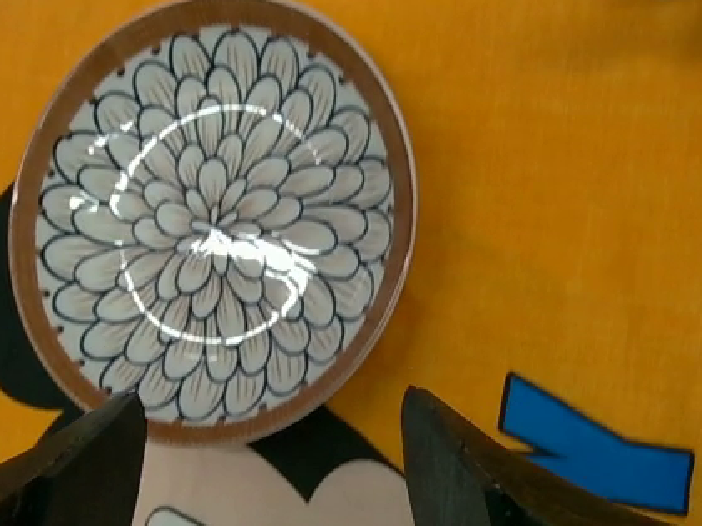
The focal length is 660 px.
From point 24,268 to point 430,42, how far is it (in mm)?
222

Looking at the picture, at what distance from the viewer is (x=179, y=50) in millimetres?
322

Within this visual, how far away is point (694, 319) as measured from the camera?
0.849 feet

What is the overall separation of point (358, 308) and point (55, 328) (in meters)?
0.15

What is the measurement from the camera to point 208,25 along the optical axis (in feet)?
1.03

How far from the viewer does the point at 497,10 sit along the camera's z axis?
301 millimetres

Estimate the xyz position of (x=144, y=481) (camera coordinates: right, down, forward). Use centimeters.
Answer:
(-10.3, 10.9, 31.5)

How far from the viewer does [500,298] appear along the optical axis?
279mm

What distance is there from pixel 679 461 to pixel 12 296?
1.098 ft

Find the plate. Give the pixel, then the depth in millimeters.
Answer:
(213, 217), 319 millimeters

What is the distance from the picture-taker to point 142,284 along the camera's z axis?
326 mm

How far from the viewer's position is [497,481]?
0.300 ft

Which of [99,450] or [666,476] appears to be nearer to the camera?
[99,450]

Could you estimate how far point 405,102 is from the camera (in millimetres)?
305

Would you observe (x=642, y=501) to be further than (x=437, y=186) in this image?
No

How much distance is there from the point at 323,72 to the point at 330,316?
107 mm

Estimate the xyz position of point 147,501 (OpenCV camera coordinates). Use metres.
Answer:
(-0.101, 0.119, 0.313)

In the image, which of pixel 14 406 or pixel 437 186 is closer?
pixel 437 186
